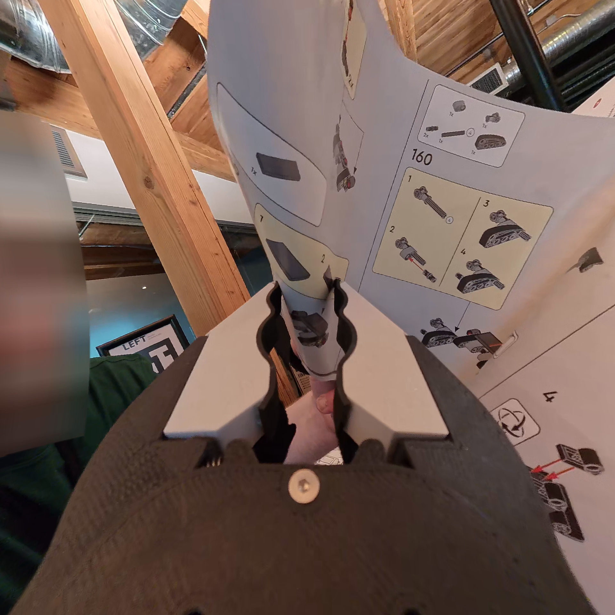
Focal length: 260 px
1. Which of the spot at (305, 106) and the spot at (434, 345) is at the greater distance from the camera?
the spot at (434, 345)
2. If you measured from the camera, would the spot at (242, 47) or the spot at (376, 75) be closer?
the spot at (242, 47)
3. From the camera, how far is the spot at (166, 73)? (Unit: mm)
2280 millimeters
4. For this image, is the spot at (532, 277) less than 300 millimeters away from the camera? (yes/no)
yes
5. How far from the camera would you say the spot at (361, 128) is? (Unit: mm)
141 millimeters
